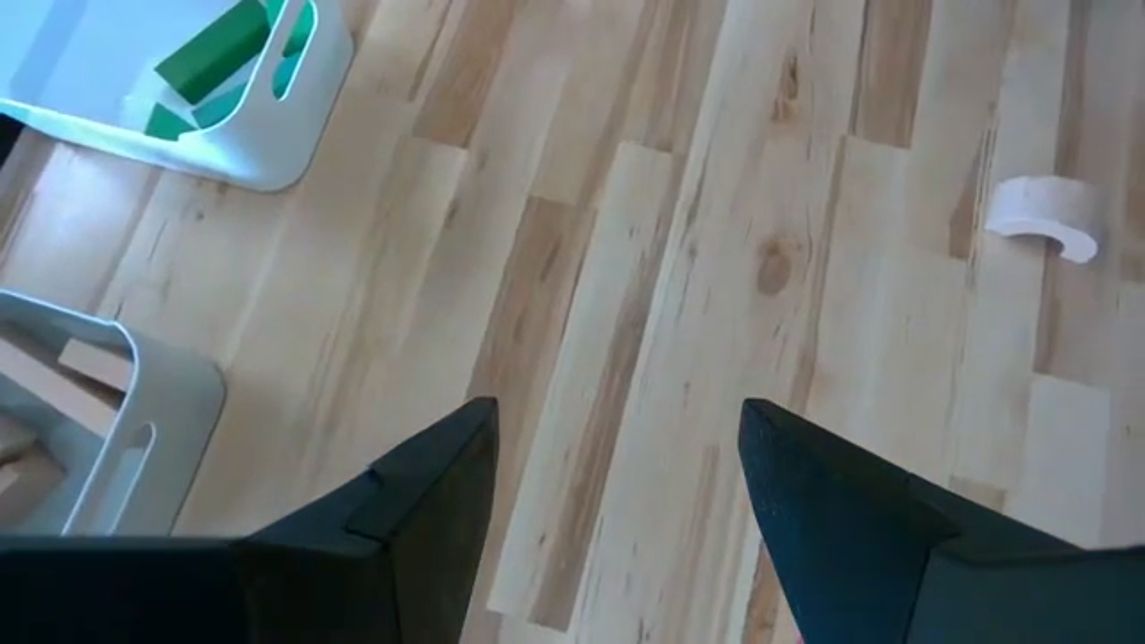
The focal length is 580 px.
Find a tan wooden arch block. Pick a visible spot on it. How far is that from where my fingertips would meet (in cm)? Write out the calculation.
Where the fingertips would meet: at (630, 429), depth ≈ 11.0 cm
Tan wooden arch block: at (1043, 213), depth ≈ 32.1 cm
Forward = object depth - fingertip depth = 32.1 - 11.0 = 21.1 cm
Right of the fingertips ≈ 25.2 cm
Down from the fingertips ≈ -8.3 cm
Distance = sqrt(forward^2 + right^2 + down^2) = sqrt(21.1^2 + 25.2^2 + (-8.3)^2) = 33.9 cm
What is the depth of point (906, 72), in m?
0.368
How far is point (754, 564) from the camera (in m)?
0.308
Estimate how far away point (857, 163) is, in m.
0.354
